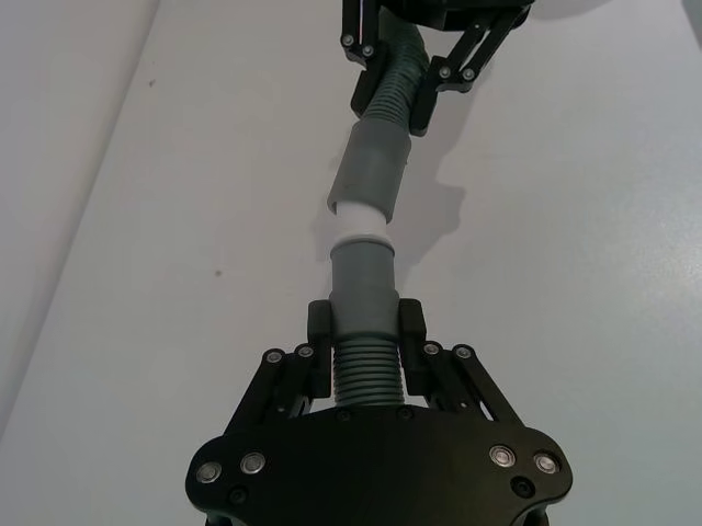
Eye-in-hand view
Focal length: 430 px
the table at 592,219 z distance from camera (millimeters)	302
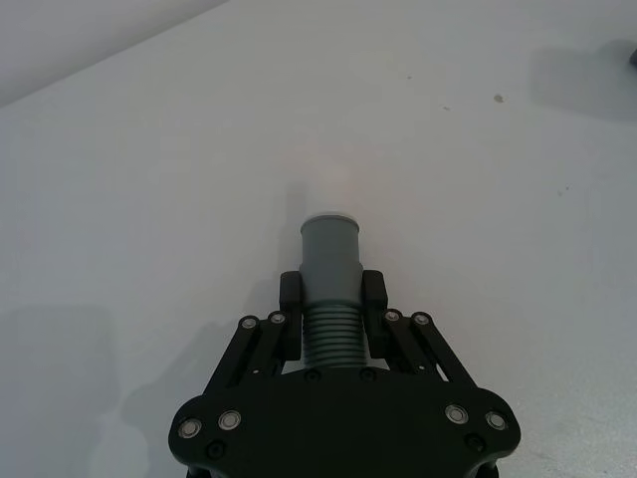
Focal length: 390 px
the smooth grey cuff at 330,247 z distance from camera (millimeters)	161
